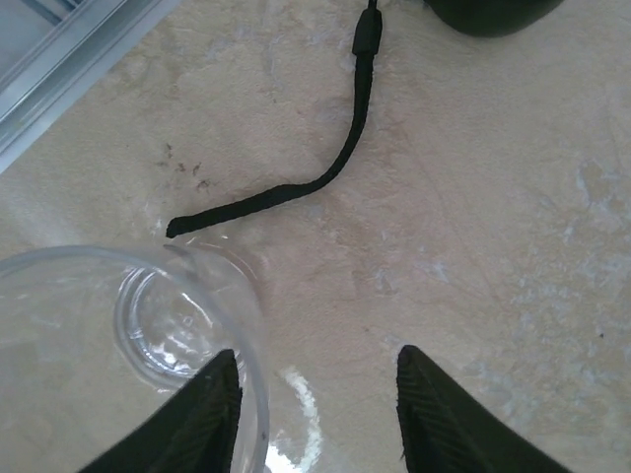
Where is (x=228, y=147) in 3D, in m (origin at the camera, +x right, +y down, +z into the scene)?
(-0.033, -0.034, 0.150)

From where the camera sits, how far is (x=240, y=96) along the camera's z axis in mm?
149

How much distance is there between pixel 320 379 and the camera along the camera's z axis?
0.158 m

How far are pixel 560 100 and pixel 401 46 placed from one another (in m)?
0.067

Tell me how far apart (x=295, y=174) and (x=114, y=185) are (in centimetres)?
7.1

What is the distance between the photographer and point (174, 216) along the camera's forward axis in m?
0.151

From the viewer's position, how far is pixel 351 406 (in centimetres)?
15.9

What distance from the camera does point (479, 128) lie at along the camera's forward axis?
0.499 feet

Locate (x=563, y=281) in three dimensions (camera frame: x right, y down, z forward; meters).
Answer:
(0.104, 0.020, 0.157)

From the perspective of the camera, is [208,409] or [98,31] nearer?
[208,409]

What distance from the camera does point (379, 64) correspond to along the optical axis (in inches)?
5.88

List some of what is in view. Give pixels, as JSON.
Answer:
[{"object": "clear cup", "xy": [119, 326]}]

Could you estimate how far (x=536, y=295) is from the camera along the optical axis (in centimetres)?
15.7

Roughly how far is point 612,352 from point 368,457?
11.2 centimetres

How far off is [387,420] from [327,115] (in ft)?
0.416

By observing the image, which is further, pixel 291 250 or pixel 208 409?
pixel 291 250

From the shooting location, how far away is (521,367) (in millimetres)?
159
